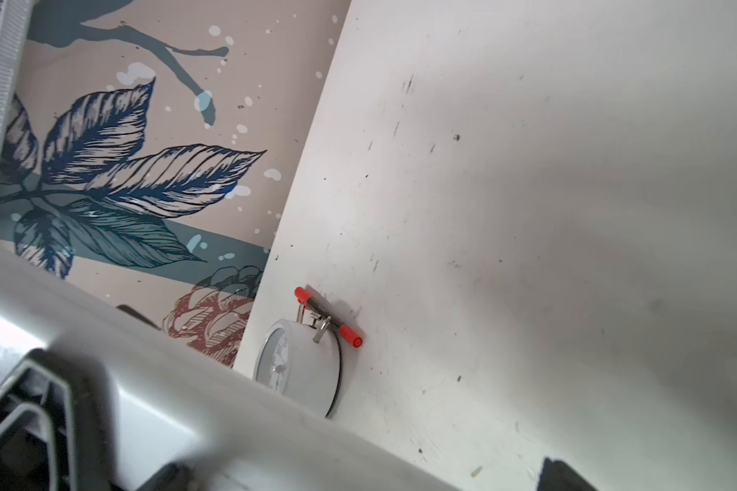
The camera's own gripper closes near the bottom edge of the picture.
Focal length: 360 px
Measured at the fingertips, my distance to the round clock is nineteen centimetres.
